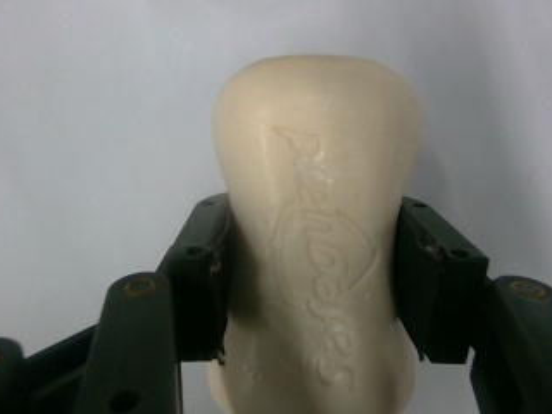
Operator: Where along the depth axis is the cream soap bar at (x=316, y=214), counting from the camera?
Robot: 76 millimetres.
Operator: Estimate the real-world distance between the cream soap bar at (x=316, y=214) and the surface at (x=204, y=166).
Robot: Best guess: 101 millimetres.
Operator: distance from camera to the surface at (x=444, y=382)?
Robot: I'd say 173 millimetres.
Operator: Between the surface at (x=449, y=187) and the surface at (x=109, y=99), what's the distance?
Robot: approx 155 millimetres
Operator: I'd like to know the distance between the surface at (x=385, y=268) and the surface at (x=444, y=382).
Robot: I'd say 123 millimetres.
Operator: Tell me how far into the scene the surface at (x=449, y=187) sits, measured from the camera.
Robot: 164 millimetres from the camera.
